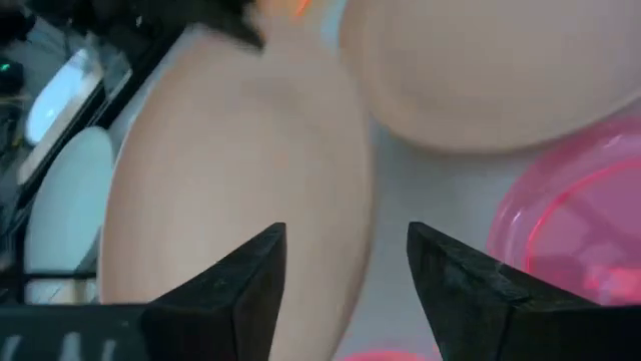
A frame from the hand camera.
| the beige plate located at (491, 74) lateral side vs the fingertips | right |
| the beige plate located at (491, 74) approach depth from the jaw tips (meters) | 0.107 |
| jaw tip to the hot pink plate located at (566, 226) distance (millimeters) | 115 |
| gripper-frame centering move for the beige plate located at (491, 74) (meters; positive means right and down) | (0.090, -0.051) |
